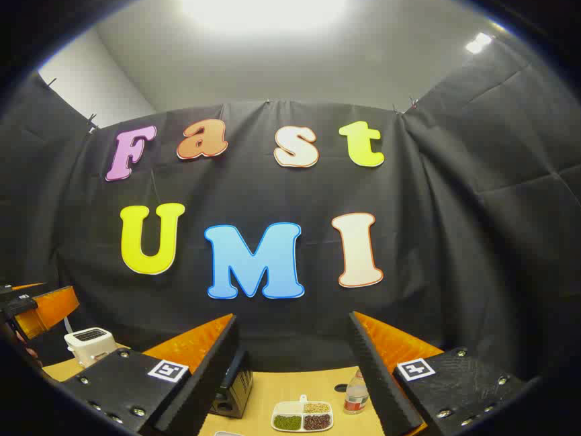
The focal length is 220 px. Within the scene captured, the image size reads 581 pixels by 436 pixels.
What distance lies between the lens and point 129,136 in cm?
80.5

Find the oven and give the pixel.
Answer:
(233, 389)

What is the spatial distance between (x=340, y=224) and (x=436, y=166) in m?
0.550

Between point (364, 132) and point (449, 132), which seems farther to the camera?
point (364, 132)

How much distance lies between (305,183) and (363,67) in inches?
71.78

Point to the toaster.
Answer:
(91,344)

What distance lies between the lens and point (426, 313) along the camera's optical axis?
64.5cm

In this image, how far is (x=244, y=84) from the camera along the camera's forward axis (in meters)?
1.803

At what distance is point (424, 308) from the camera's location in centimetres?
65.6

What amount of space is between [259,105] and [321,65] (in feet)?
4.249

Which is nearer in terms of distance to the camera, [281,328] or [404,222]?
[281,328]

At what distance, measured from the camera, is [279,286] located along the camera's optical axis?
28.23 inches

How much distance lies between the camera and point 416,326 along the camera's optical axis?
639 millimetres

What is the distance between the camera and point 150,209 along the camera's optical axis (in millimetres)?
758

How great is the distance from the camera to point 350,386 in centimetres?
33.4

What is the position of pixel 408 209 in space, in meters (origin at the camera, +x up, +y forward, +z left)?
(0.043, 0.818, -0.498)

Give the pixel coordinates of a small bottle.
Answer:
(356, 395)

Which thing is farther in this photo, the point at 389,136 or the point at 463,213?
the point at 389,136

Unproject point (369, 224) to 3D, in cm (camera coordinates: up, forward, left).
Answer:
(-2.8, 79.5, -30.5)

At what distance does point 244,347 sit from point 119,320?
0.579 m
